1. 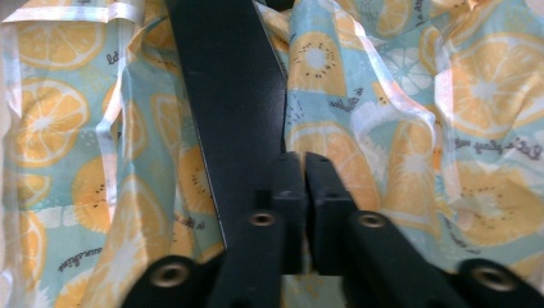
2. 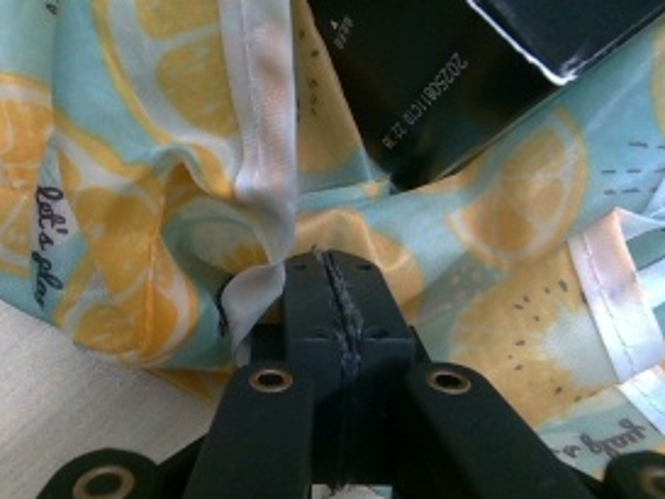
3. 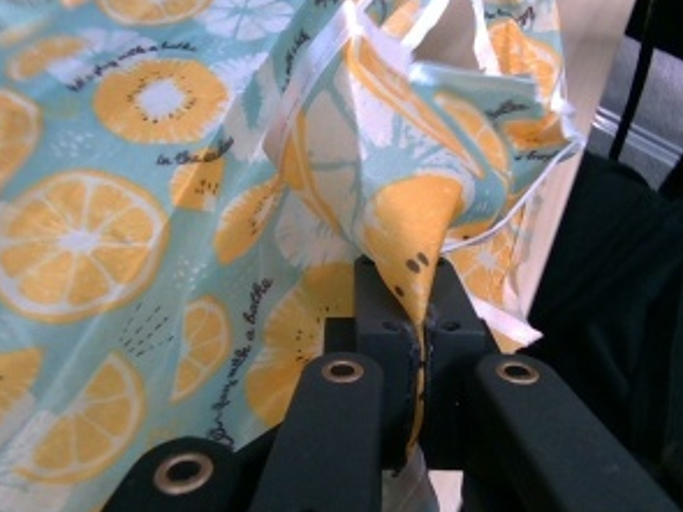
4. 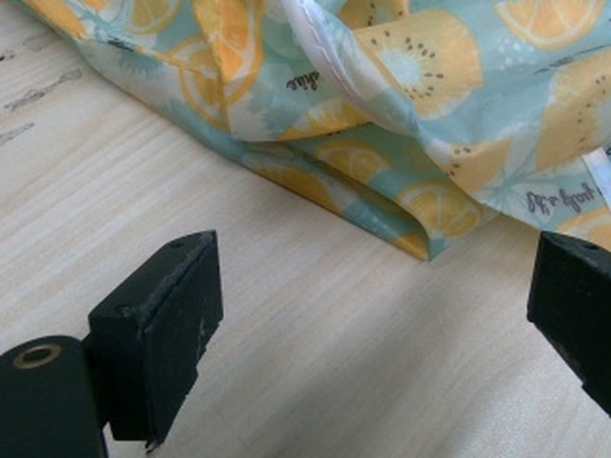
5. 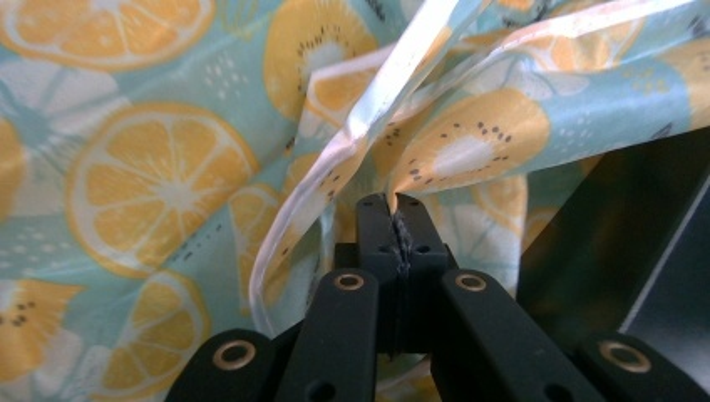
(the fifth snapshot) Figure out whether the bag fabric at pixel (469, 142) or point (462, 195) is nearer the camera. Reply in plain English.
Out of point (462, 195) and the bag fabric at pixel (469, 142), closest to the camera is the bag fabric at pixel (469, 142).
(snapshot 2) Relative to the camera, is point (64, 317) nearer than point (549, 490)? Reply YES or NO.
NO
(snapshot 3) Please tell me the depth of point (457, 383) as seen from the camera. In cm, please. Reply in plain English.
The camera depth at point (457, 383) is 8.2 centimetres.
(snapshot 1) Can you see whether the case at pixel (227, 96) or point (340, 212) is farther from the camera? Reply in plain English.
Between the case at pixel (227, 96) and point (340, 212), the more distant from the lens is the case at pixel (227, 96).
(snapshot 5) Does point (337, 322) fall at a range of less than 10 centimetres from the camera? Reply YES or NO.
YES
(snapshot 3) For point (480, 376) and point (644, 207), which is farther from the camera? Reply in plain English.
Between point (644, 207) and point (480, 376), the one that lies farther from the camera is point (644, 207).
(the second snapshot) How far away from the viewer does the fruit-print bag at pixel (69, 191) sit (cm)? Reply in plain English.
The z-distance from the camera to the fruit-print bag at pixel (69, 191) is 9.5 centimetres.
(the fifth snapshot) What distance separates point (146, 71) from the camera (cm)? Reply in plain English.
The z-distance from the camera to point (146, 71) is 9.5 centimetres.
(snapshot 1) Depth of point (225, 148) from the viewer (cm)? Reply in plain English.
The distance between the lens and point (225, 148) is 12.2 centimetres.
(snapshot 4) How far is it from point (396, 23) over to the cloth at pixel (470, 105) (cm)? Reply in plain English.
The Euclidean distance from point (396, 23) to the cloth at pixel (470, 105) measures 3.0 centimetres.
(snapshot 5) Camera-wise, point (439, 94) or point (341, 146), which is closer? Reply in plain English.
In the depth comparison of point (439, 94) and point (341, 146), the closer one is point (341, 146).
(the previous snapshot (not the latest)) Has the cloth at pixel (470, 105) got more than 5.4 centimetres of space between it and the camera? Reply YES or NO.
YES
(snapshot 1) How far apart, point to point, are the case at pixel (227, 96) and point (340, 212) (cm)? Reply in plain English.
Between the case at pixel (227, 96) and point (340, 212), the distance is 8.4 centimetres.
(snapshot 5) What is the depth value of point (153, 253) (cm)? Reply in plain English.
The camera is separated from point (153, 253) by 9.8 centimetres.
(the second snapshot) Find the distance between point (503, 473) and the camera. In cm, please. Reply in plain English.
Looking through the camera, point (503, 473) is about 5.7 centimetres away.
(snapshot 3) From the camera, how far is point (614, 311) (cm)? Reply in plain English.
The camera sees point (614, 311) at a depth of 33.2 centimetres.
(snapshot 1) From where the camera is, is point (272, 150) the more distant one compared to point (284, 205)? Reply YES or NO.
YES
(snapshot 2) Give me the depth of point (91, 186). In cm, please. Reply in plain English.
From the lens, point (91, 186) is about 9.5 centimetres away.
